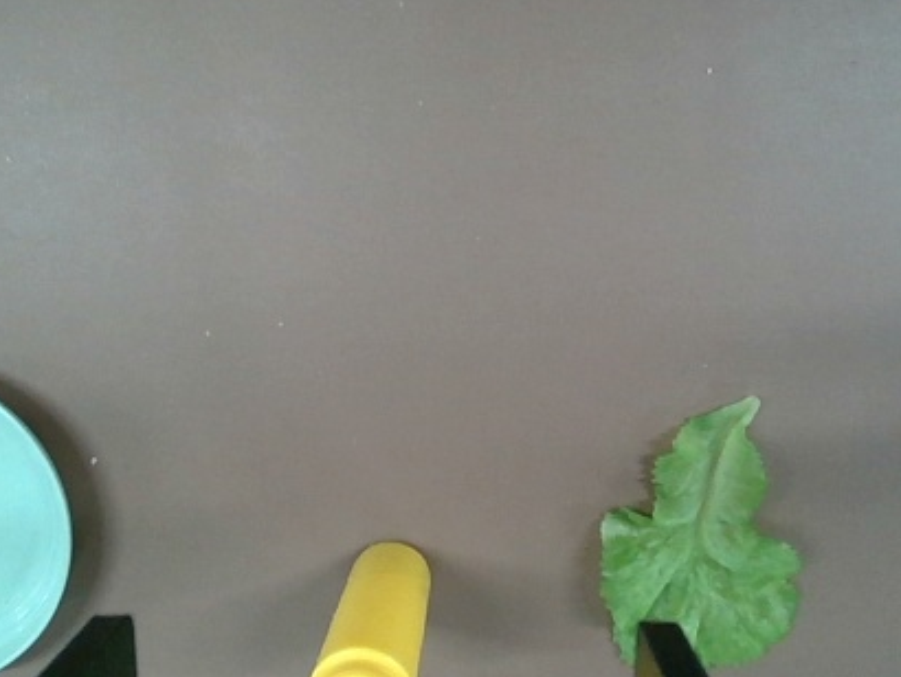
Scanning the camera image from right to left, does the leaf at x=691, y=563 show up later than the gripper?
No
Suppose the leaf at x=691, y=563 was the goal and the gripper had been traveling to the right as the camera sees it. Has it overshot or stopped short?
Stopped short
